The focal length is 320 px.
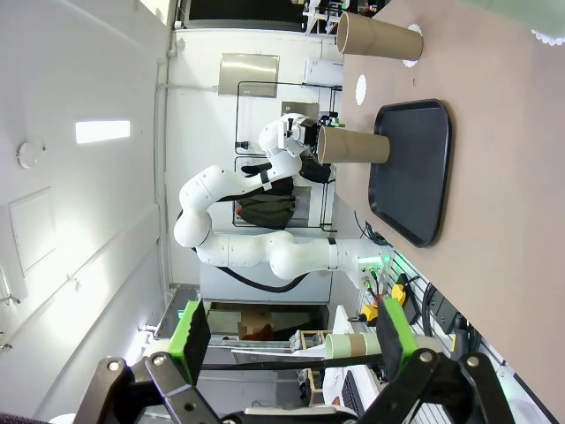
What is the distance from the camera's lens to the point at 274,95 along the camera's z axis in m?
4.090

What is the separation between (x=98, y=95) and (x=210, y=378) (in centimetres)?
317.6

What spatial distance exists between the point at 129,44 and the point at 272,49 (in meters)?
1.958

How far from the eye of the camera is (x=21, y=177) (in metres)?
1.514

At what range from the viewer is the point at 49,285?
181.0 cm

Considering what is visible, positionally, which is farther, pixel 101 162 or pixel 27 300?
pixel 101 162

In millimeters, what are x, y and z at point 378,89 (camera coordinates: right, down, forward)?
(245, -352, 764)

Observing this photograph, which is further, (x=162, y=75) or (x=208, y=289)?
(x=208, y=289)

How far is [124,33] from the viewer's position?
8.395 ft

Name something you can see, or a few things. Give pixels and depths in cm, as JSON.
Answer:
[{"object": "bare white coaster", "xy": [361, 88], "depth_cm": 89.6}, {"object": "tray", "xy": [415, 169], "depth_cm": 58.0}]

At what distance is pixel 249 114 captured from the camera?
413.7cm

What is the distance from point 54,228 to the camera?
189.8 centimetres

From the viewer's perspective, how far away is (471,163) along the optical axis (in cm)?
40.5

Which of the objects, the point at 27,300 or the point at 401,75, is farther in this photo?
the point at 27,300

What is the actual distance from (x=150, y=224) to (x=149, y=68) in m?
1.985

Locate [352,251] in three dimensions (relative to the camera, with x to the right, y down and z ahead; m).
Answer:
(0.227, 0.091, 1.050)

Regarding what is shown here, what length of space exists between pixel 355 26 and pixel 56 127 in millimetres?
2275

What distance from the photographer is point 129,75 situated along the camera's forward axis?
9.485ft
